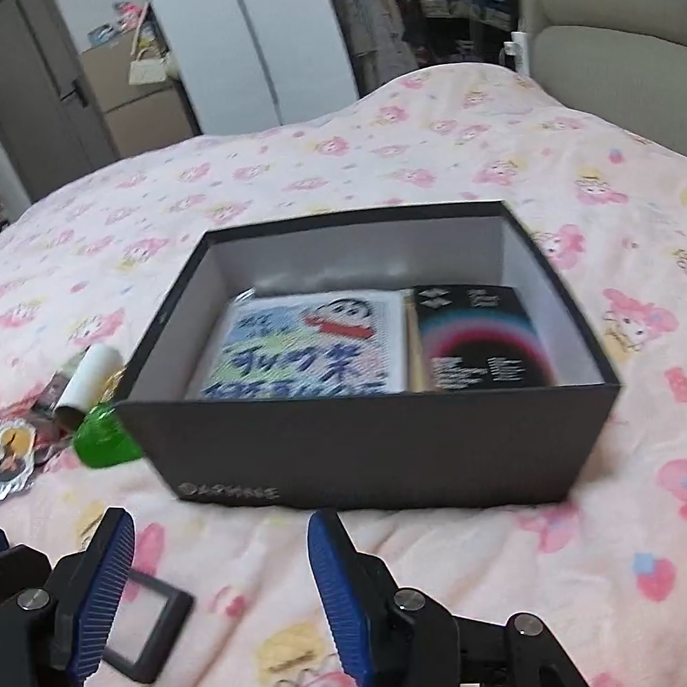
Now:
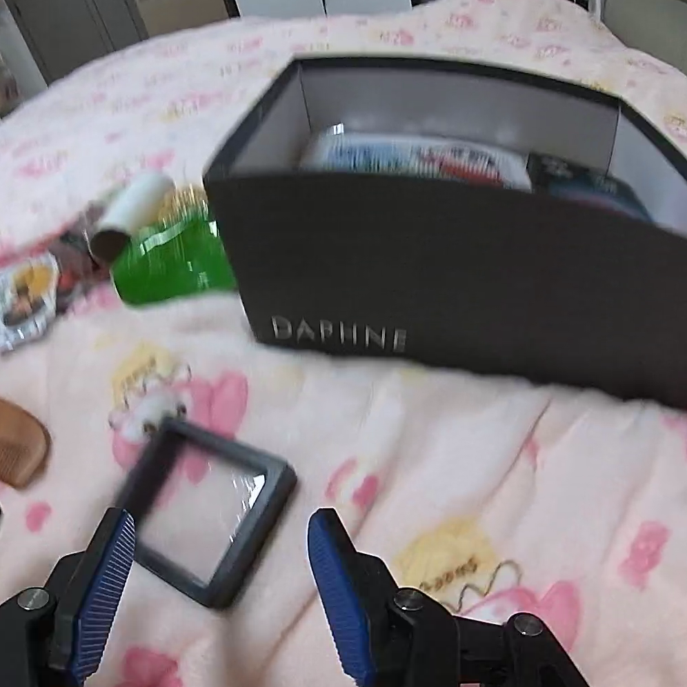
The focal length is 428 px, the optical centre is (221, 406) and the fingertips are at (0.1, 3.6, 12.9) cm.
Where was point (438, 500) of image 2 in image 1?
[287, 610]
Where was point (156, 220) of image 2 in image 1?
[104, 396]
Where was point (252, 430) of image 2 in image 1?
[164, 567]
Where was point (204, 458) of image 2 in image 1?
[135, 585]
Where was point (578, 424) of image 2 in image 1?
[419, 543]
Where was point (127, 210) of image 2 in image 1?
[80, 388]
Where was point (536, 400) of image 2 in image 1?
[380, 529]
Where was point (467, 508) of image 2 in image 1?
[308, 615]
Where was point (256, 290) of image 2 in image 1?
[164, 468]
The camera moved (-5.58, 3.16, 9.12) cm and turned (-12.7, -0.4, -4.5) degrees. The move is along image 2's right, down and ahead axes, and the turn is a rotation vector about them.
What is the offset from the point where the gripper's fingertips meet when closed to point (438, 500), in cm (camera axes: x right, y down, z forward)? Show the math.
Match in image 1: (287, 610)
Lens distortion: too large to triangulate
Estimated depth ≈ 15.8 cm
Right of the camera ≈ 9.0 cm
Down from the camera ≈ 3.9 cm
From the fingertips = (right, down, depth) - fingertips = (9.0, 3.9, 15.8) - (0.1, 3.6, 12.9) = (8.9, 0.3, 2.9) cm
Between the fingers? no
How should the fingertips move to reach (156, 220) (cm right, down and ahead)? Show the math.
Match in image 1: (104, 396)
Lens distortion: too large to triangulate
Estimated depth ≈ 28.6 cm
Right of the camera ≈ -4.6 cm
Down from the camera ≈ -13.5 cm
From the fingertips = (right, down, depth) - fingertips = (-4.6, -13.5, 28.6) - (0.1, 3.6, 12.9) = (-4.7, -17.1, 15.7) cm
Between the fingers? no
